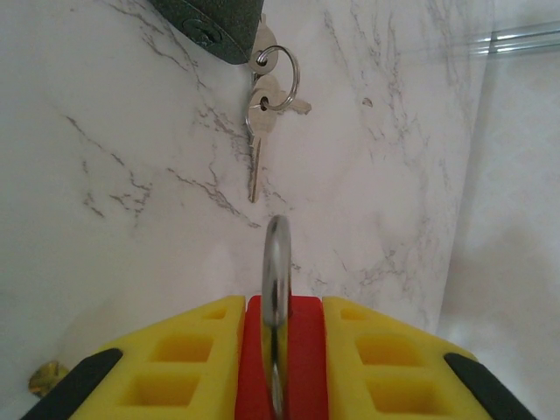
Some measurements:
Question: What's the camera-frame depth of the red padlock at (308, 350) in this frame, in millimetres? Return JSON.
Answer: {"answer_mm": 75}

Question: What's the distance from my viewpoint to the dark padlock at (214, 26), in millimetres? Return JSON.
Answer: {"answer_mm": 87}

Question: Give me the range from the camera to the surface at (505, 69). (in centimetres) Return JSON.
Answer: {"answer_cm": 61.5}

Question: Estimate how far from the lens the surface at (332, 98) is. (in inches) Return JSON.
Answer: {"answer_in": 6.5}

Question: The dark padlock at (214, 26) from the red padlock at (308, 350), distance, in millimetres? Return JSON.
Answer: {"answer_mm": 82}

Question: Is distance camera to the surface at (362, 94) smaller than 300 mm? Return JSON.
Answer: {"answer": true}

